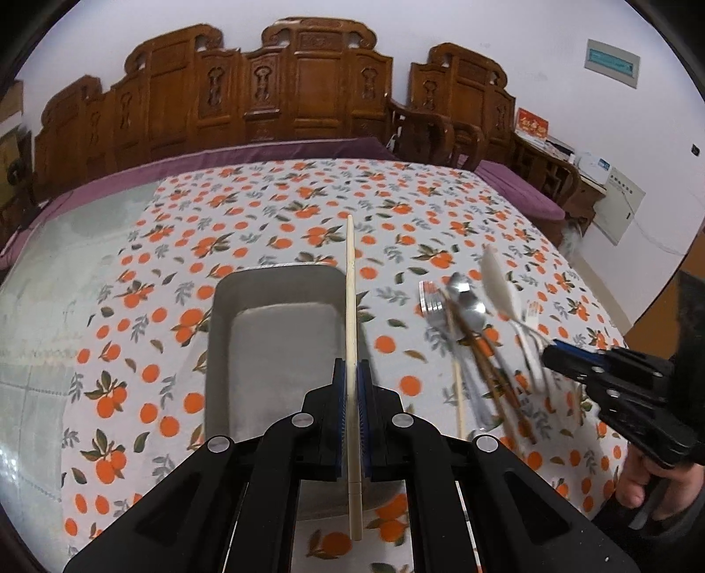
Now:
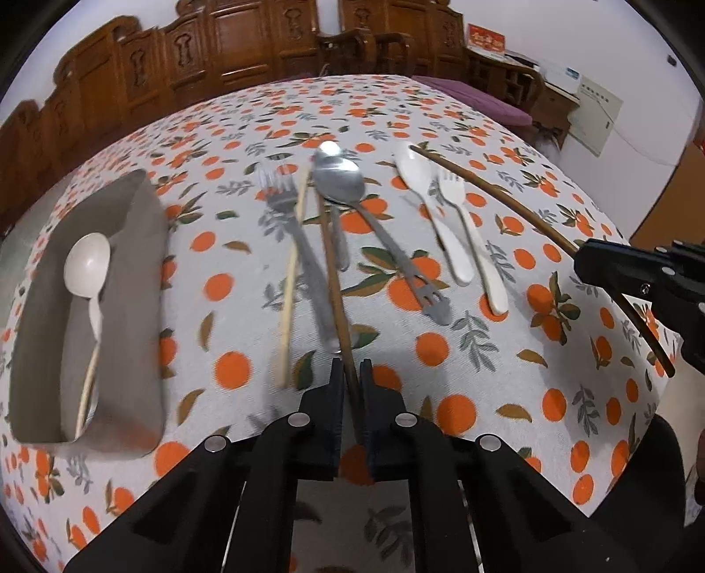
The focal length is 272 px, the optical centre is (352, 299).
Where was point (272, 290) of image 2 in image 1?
[447, 392]
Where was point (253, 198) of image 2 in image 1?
[412, 312]
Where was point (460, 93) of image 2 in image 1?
[508, 184]
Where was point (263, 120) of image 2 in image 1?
[383, 214]
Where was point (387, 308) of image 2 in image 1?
[505, 407]
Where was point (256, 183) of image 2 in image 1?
[411, 296]
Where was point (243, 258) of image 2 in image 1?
[422, 365]
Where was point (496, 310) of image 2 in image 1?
[553, 407]
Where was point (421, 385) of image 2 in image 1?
[521, 447]
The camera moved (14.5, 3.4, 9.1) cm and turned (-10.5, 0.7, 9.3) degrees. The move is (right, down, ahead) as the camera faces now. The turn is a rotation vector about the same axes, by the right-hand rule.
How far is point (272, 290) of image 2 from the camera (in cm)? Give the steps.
Match in image 1: (447, 392)
Lens distortion: too large to triangulate
Depth ≈ 15.7 cm
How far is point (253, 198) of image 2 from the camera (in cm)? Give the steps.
Match in image 1: (412, 312)
Lens distortion: too large to triangulate
Depth ≈ 20.6 cm
